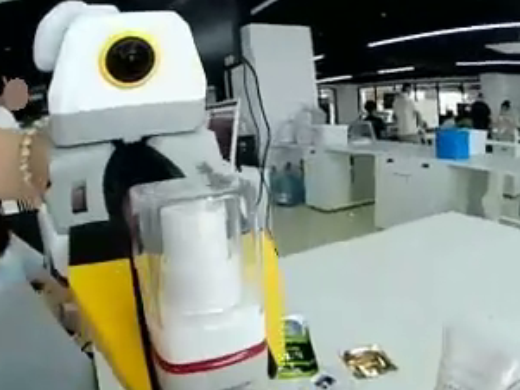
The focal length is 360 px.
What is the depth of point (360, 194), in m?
3.863
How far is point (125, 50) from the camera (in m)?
0.138
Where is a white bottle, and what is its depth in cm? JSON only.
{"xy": [197, 233], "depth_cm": 8.1}
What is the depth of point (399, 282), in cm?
65.9
